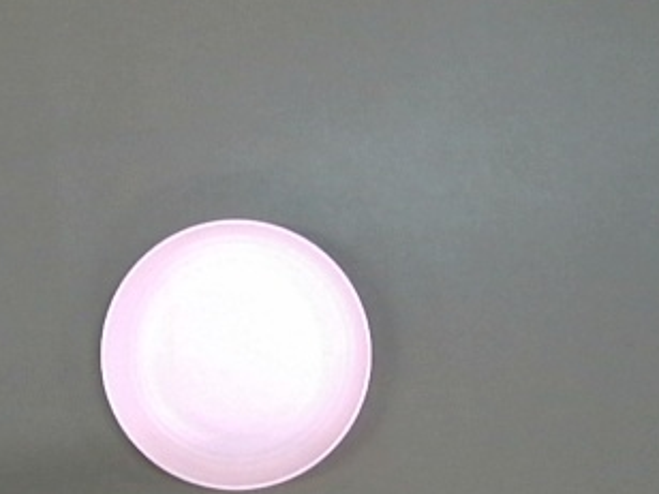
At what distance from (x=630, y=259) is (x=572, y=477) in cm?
17.2

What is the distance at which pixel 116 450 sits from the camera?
612 millimetres

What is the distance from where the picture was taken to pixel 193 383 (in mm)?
614

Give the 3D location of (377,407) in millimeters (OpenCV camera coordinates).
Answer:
(36, 122, 627)

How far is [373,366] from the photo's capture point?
62.8 cm

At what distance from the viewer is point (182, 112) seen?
0.628 meters

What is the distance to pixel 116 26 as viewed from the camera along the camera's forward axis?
0.628 m

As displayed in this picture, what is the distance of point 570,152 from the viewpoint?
64.6cm

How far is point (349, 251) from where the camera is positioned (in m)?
0.631

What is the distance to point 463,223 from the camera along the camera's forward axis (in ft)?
2.093

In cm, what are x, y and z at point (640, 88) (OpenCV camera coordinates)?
(23.7, -12.1, 65.2)

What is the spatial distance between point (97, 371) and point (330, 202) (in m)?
0.218

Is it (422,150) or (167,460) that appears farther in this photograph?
(422,150)

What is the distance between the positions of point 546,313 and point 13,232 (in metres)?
0.409

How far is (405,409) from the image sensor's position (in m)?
0.628

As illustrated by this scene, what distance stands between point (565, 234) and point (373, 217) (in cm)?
14.8

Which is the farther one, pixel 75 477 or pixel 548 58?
pixel 548 58

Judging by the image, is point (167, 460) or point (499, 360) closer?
point (167, 460)

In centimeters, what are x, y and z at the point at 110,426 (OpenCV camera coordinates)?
(-16.6, 13.6, 61.3)

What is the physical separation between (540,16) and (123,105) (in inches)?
12.82

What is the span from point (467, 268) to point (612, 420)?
0.527 ft
